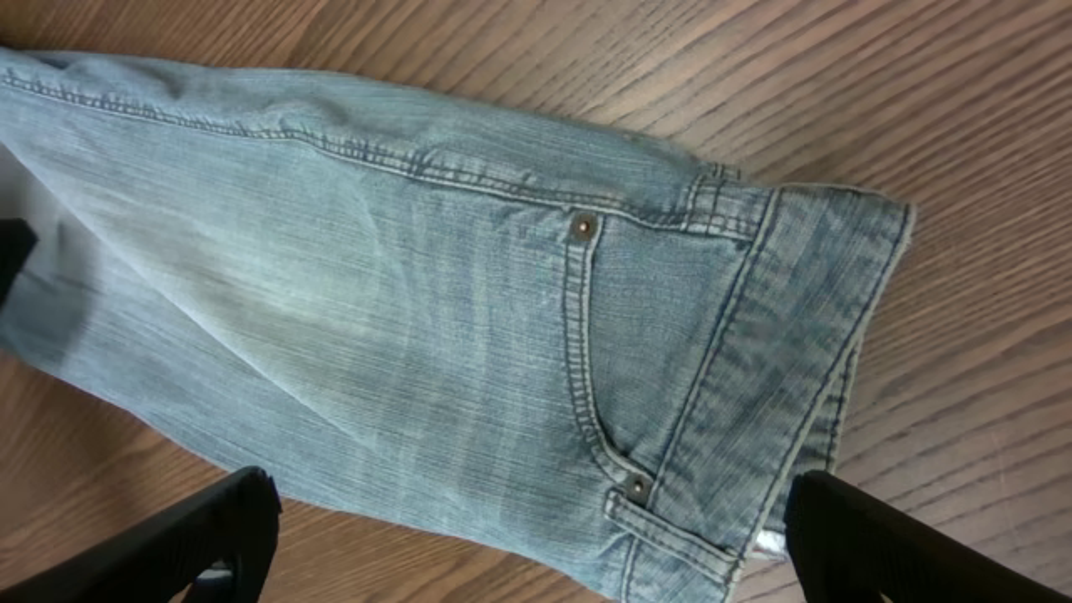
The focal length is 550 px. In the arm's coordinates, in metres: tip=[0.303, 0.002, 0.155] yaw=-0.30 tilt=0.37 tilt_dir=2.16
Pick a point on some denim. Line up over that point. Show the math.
Denim: pixel (441, 302)
Where the gripper would land: (632, 312)
Gap right in the picture ≈ -0.095 m
Gap up in the picture ≈ -0.003 m
Picture right, in the arm's axes = (cos(yaw), sin(yaw)) = (cos(-0.30), sin(-0.30)) = (0.955, -0.296)
Picture up, in the arm's axes = (-sin(yaw), cos(yaw)) = (0.296, 0.955)
Move = gap right * picture right + gap up * picture up = -0.095 * (0.955, -0.296) + (-0.003) * (0.296, 0.955) = (-0.092, 0.025) m
Target = tip + move = (0.303, 0.002) + (-0.092, 0.025) = (0.211, 0.027) m
Distance to move = sqrt((-0.092)^2 + 0.025^2) = 0.095 m
Lined up before moving (within 0.02 m)? 0.095 >= 0.02, so no
